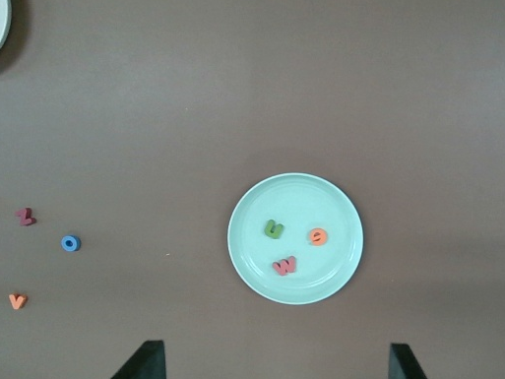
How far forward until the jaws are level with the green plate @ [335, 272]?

Around 40.5 cm forward.

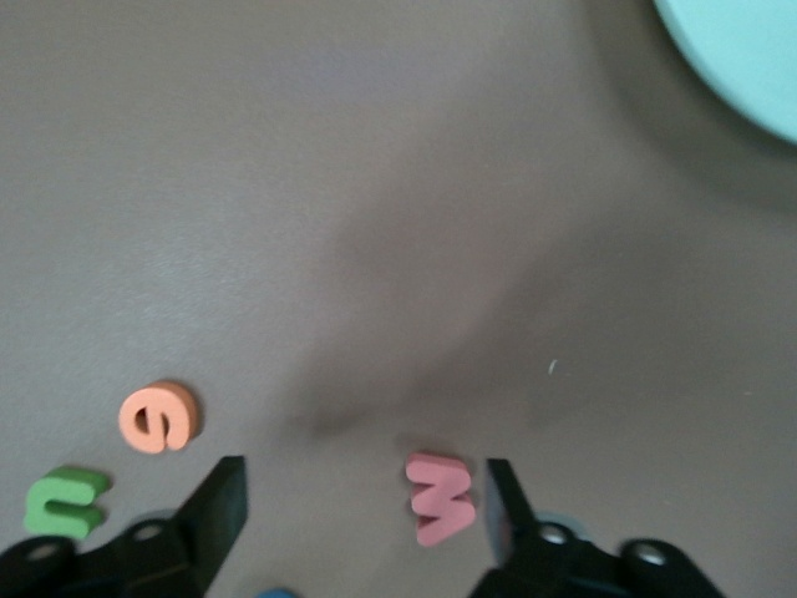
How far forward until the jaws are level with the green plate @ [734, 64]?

Around 1.8 cm forward.

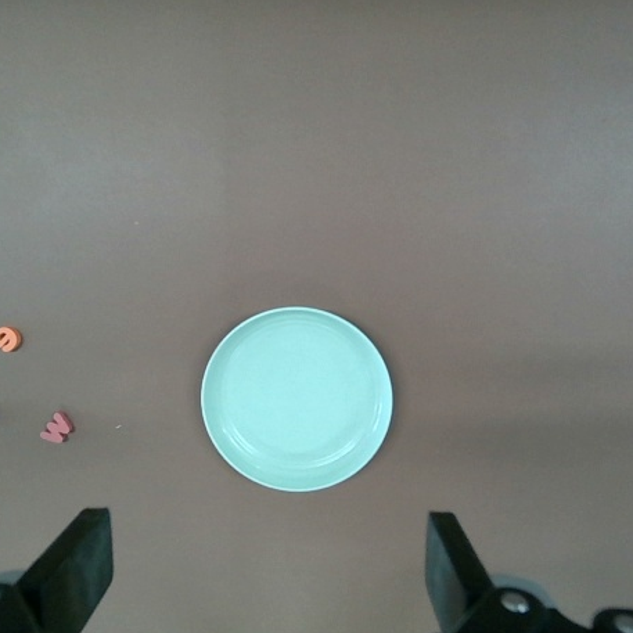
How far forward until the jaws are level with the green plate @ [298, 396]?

Around 40.6 cm forward.

